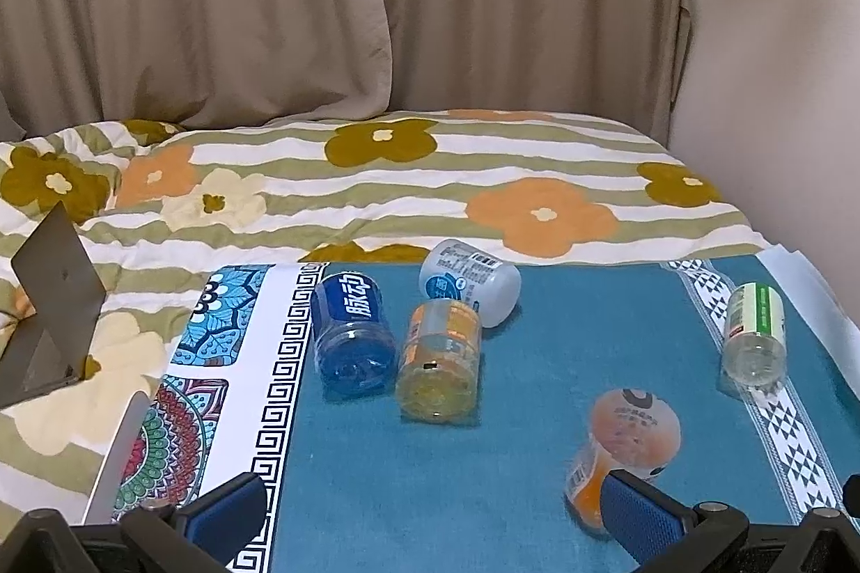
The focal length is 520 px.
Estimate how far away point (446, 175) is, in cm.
104.3
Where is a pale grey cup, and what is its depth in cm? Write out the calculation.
Position in the image: (471, 282)
Opposite edges: (425, 257), (516, 305)
Span in pixels = sqrt((516 - 425)**2 + (305 - 257)**2) = 103 px
Actual span ~ 9.0 cm
Depth = focal length * actual span / span in pixels = 520 * 9.0 / 103 = 45.4 cm
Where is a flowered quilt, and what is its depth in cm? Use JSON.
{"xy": [374, 181], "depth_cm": 103.0}
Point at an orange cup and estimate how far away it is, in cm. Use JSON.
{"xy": [624, 442], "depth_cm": 27.9}
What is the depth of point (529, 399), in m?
0.410
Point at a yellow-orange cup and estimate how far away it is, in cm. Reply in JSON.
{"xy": [440, 362], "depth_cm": 36.0}
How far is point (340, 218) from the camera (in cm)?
95.1
